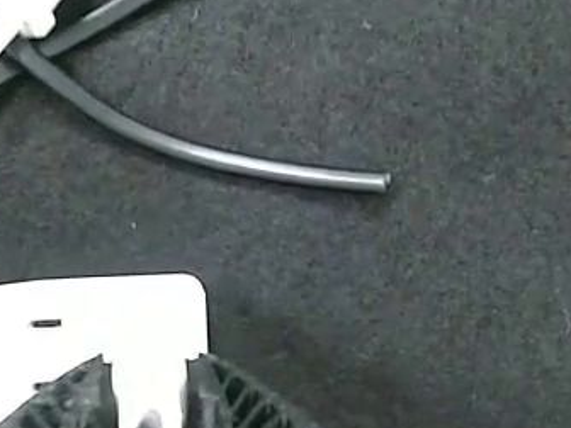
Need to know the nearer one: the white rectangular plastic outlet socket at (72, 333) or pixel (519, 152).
That's the white rectangular plastic outlet socket at (72, 333).
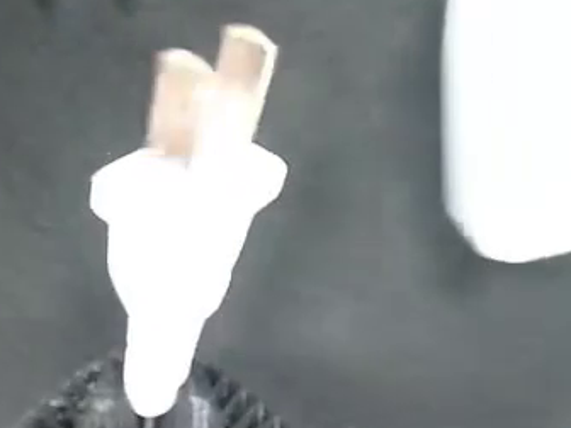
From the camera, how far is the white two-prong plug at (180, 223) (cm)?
Its depth is about 10.6 centimeters.
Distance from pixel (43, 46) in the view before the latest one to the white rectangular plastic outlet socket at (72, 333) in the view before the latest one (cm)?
Around 7.0 centimeters.
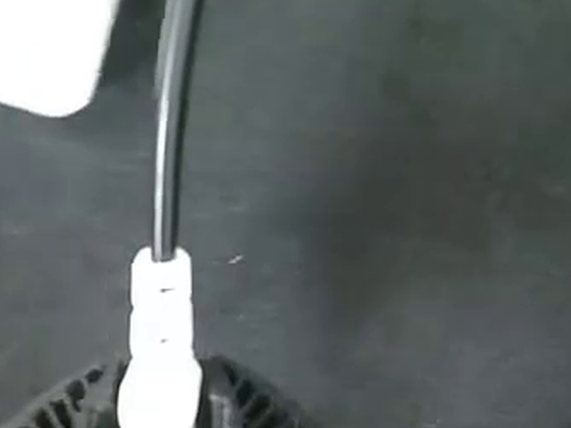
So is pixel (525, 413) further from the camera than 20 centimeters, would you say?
nope
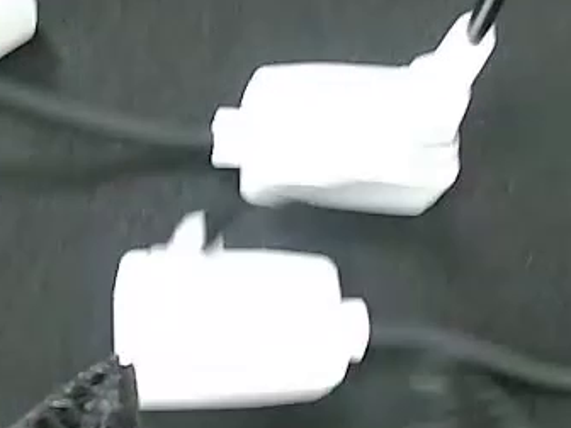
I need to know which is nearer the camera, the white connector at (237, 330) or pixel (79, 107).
The closer one is the white connector at (237, 330).
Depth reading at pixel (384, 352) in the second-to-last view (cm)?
The camera is 16.4 centimeters from pixel (384, 352) in the second-to-last view.
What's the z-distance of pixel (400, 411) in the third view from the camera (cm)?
16.8 centimeters from the camera.
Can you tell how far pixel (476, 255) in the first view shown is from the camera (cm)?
Estimated at 17.4 centimeters.
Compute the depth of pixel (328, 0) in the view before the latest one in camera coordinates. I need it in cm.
Its depth is about 14.5 centimeters.
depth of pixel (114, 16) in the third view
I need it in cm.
Close to 14.5 centimeters.
